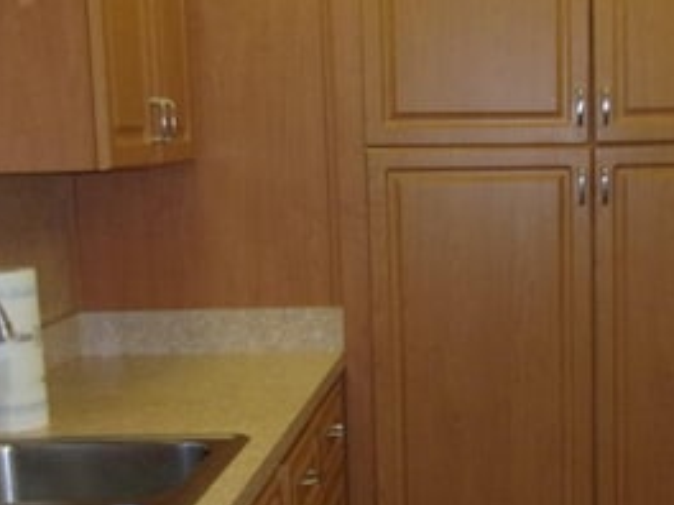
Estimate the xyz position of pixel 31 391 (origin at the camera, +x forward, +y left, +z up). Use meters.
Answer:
(2.34, 0.54, -0.25)

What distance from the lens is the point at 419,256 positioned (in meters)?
2.97

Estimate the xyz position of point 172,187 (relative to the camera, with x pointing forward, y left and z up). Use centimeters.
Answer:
(307, 38, 15)

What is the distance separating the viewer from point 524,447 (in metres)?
2.95

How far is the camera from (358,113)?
295 centimetres

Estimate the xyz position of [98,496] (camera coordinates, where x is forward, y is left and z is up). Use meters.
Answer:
(2.22, 0.40, -0.42)

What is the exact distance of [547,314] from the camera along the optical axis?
9.59ft

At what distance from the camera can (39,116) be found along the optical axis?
7.68 ft

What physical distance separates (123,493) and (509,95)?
126cm

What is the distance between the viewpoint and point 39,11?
232cm

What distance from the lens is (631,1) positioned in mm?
2823

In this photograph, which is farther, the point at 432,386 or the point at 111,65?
the point at 432,386

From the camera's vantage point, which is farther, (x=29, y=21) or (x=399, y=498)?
(x=399, y=498)

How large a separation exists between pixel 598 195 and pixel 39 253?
126 centimetres

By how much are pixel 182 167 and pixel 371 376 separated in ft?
2.16

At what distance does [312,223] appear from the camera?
3.03 m

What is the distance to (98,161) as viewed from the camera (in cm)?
235

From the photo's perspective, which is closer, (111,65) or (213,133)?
(111,65)

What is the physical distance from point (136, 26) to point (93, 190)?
0.63 m

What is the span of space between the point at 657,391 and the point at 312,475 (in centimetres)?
89

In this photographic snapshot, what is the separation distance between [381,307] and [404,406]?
0.24 meters
